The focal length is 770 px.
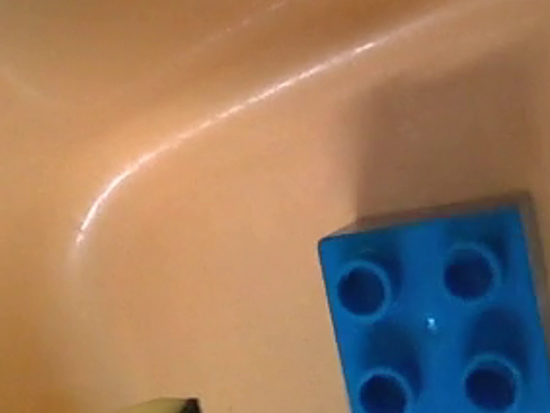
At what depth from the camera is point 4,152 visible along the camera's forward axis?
4.81 inches

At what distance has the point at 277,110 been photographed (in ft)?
0.45

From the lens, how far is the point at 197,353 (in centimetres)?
15.2

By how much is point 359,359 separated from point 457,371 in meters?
0.01

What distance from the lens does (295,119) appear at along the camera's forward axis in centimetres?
13.6

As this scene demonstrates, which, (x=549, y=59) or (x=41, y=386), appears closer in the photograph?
(x=549, y=59)

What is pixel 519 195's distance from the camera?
4.76 inches

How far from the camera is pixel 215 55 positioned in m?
0.12

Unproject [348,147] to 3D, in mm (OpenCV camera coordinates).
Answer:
(13, -10, 134)

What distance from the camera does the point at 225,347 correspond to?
5.90 inches

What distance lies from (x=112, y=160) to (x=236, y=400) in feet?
0.17

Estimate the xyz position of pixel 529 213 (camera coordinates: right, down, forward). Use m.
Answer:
(0.040, 0.001, 0.116)

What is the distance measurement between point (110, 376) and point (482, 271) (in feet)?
0.28

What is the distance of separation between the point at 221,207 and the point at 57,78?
0.145 ft

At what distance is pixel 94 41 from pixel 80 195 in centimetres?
5.0

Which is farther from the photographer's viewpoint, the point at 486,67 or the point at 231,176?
the point at 231,176

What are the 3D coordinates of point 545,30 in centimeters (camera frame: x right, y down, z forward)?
(4.3, -2.8, 11.7)

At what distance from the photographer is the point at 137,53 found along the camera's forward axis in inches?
4.33

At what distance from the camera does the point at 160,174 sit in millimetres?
147

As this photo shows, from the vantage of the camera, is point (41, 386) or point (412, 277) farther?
point (41, 386)

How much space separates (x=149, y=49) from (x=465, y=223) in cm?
5.1
